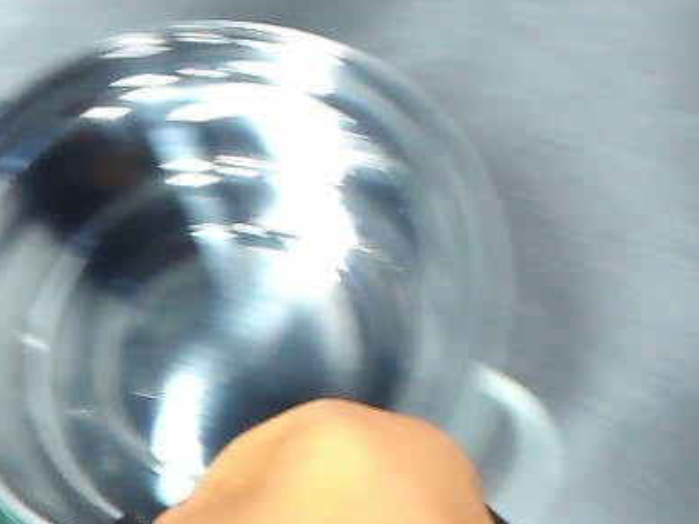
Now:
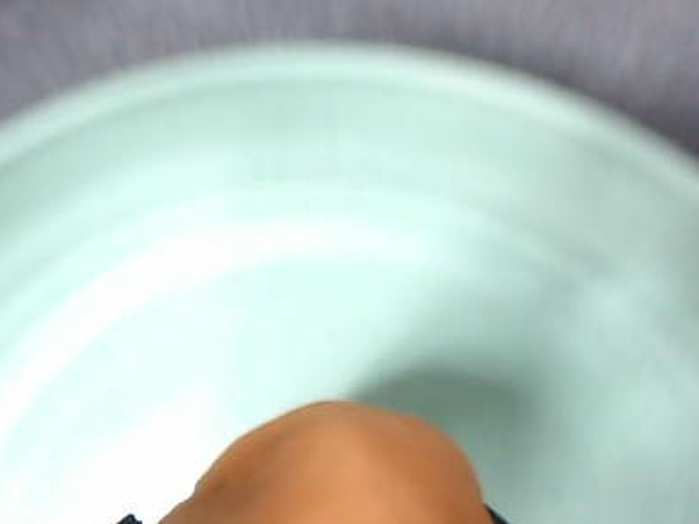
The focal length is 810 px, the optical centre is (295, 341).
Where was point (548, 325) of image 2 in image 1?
out of view
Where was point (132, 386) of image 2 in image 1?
out of view
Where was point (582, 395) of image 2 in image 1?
out of view
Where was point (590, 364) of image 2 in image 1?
out of view
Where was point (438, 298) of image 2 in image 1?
out of view
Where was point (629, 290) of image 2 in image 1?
out of view
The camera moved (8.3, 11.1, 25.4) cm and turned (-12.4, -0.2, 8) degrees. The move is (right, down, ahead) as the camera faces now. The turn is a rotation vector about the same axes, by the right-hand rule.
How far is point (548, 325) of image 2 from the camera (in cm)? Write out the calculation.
In image 1: out of view, so can't triangulate
Estimated depth ≈ 14.0 cm
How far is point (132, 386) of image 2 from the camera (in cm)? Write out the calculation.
In image 1: out of view, so can't triangulate
Estimated depth ≈ 15.2 cm
